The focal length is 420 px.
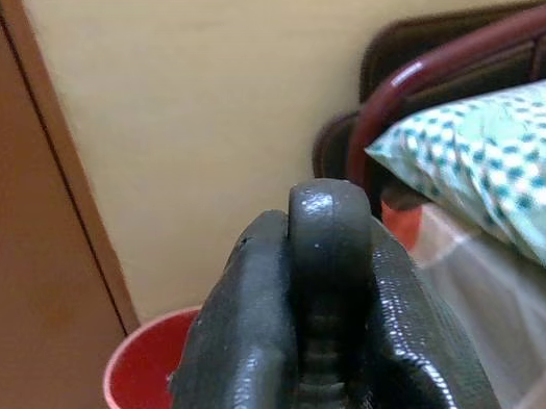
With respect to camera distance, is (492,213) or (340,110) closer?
(492,213)

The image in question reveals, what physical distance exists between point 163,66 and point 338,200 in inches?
27.73

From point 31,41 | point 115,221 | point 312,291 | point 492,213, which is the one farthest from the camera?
point 115,221

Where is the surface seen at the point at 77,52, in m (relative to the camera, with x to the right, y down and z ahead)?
(-0.307, -0.240, 0.674)

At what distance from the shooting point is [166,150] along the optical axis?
778 mm

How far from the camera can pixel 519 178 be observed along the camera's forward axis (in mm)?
468

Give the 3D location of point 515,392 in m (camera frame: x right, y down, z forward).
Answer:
(0.279, 0.217, 0.482)

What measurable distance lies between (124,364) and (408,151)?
65.7cm

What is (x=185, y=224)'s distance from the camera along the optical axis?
854mm

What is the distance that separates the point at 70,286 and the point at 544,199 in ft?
2.700

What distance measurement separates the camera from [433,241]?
1.985 ft

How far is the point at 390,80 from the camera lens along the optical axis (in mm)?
702

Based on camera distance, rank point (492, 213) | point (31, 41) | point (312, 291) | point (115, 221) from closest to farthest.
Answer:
point (312, 291) < point (492, 213) < point (31, 41) < point (115, 221)

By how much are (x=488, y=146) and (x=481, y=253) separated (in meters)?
0.134

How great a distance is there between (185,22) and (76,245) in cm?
46.0

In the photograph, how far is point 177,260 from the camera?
34.82 inches

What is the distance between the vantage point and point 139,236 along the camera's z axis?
84.2 centimetres

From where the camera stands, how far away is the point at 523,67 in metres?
0.767

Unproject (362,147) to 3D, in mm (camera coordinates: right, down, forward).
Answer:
(152, -98, 718)

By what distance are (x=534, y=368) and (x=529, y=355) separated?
0.014 m

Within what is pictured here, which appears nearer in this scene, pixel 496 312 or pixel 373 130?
pixel 496 312

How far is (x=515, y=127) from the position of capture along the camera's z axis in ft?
1.754

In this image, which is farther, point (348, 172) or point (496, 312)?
point (348, 172)
